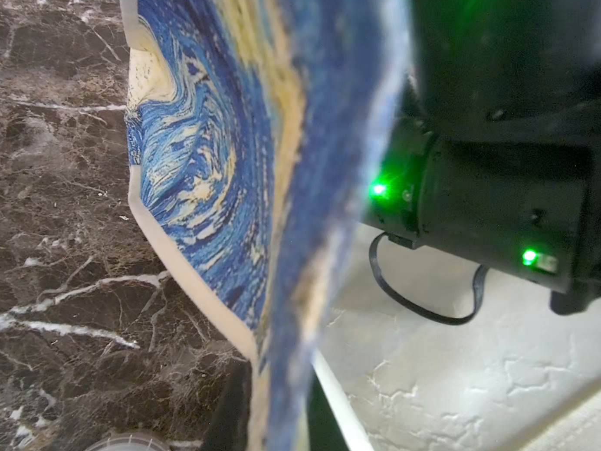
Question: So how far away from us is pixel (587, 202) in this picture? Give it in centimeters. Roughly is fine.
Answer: Somewhere near 9 centimeters.

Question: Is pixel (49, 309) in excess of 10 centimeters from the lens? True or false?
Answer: True.

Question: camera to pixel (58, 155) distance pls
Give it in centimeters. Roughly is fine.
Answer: I'd say 23 centimeters.

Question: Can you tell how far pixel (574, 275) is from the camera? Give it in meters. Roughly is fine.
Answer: Estimated at 0.10 meters.

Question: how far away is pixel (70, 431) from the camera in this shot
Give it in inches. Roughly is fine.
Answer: Somewhere near 7 inches.

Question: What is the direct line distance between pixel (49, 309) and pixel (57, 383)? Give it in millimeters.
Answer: ~48 millimeters

